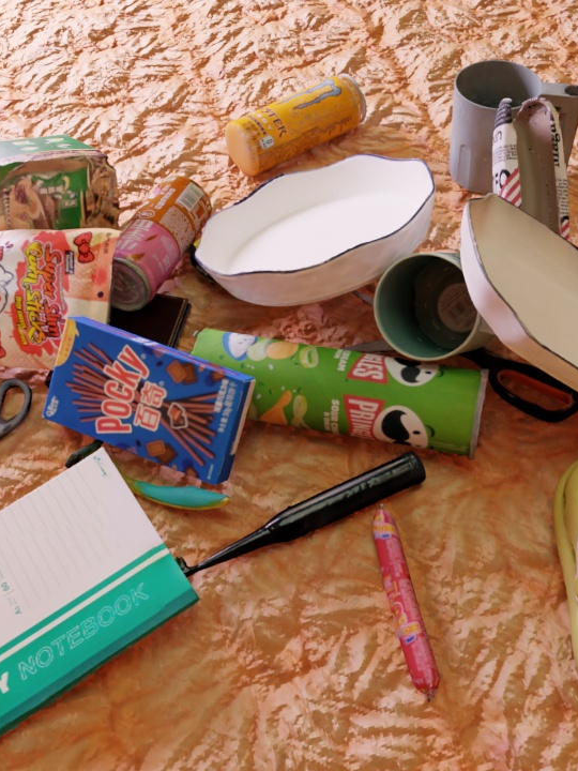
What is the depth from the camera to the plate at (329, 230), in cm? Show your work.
Edges: (198, 263), (434, 201)
Actual size across the view ~ 20.3 cm
Size in pixels = sqrt((434 - 198)**2 + (263 - 201)**2) = 244 px
Focal length ~ 980 px
Depth = focal length * actual size / size in pixels = 980 * 20.3 / 244 = 81.5 cm
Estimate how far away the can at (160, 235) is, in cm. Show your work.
Edges: (194, 182), (111, 306)
Actual size across the view ~ 13.5 cm
Size in pixels = sqrt((194 - 111)**2 + (306 - 182)**2) = 149 px
Depth = focal length * actual size / size in pixels = 980 * 13.5 / 149 = 88.8 cm
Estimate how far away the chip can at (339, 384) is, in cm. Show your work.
Edges: (191, 354), (483, 401)
Actual size across the view ~ 23.4 cm
Size in pixels = sqrt((483 - 191)**2 + (401 - 354)**2) = 296 px
Depth = focal length * actual size / size in pixels = 980 * 23.4 / 296 = 77.5 cm
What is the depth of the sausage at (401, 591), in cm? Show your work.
Edges: (377, 509), (431, 697)
Actual size across the view ~ 13.7 cm
Size in pixels = sqrt((431 - 377)**2 + (697 - 509)**2) = 196 px
Depth = focal length * actual size / size in pixels = 980 * 13.7 / 196 = 68.5 cm
